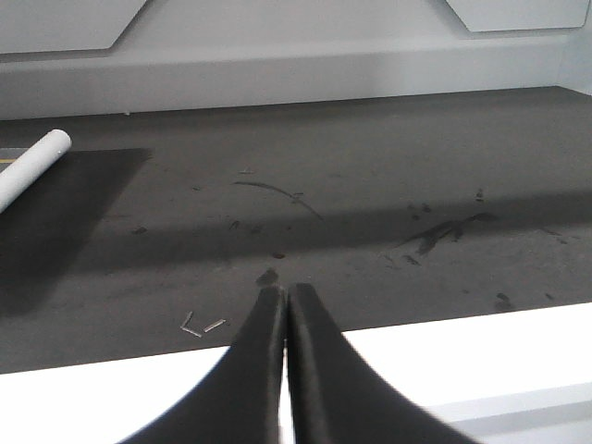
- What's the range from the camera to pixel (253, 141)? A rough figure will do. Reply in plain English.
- Pixel (253, 141) lies at roughly 0.77 m from the camera.
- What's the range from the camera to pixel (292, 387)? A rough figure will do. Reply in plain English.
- Pixel (292, 387) lies at roughly 0.10 m from the camera.
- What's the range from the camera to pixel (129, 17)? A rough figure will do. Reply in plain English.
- Pixel (129, 17) lies at roughly 0.86 m from the camera.
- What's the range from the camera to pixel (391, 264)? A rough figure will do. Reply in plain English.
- Pixel (391, 264) lies at roughly 0.43 m from the camera.
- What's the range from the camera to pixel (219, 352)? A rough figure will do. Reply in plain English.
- Pixel (219, 352) lies at roughly 0.31 m from the camera.
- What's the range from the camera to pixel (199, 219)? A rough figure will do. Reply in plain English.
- Pixel (199, 219) lies at roughly 0.52 m from the camera.
